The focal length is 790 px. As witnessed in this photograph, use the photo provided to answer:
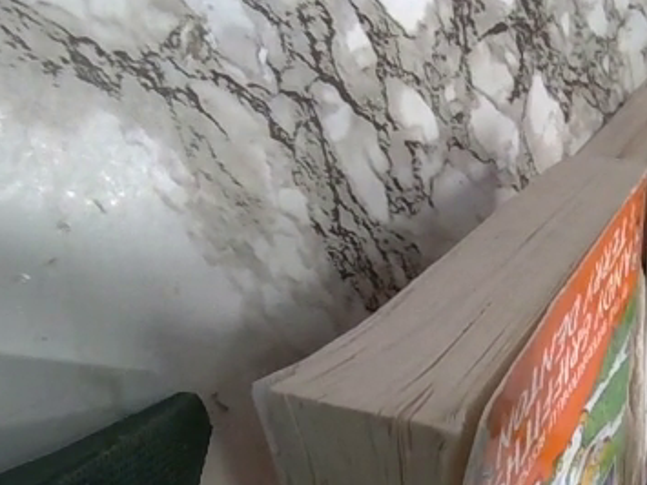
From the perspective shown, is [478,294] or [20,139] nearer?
[20,139]

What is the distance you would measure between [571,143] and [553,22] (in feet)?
0.154

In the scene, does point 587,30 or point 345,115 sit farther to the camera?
point 587,30

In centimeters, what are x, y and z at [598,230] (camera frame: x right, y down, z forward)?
(6.4, -0.3, 17.8)

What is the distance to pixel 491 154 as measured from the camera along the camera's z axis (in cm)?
22.6

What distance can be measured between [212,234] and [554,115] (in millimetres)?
146

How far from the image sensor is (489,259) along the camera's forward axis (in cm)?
16.8

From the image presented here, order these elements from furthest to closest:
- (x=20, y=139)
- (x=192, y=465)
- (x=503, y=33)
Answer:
(x=503, y=33) → (x=192, y=465) → (x=20, y=139)

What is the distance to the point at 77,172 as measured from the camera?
128 mm

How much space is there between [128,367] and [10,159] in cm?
4.1

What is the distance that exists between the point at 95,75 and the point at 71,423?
0.182ft

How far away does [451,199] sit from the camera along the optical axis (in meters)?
0.215

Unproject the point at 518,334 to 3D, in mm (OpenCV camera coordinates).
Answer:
(35, 16, 137)

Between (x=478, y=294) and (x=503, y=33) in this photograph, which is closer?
(x=478, y=294)

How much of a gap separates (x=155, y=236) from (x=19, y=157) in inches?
1.08

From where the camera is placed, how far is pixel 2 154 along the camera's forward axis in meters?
0.119

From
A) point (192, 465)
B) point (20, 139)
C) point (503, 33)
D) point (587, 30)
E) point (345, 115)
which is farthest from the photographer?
point (587, 30)

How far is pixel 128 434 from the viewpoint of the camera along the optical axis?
12.4 centimetres

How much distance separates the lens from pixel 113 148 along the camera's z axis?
132 mm

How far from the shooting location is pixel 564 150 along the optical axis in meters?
0.265

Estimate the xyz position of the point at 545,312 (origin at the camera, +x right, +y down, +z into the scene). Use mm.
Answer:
(42, 13, 145)

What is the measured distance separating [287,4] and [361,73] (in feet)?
0.087

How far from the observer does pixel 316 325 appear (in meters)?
0.181
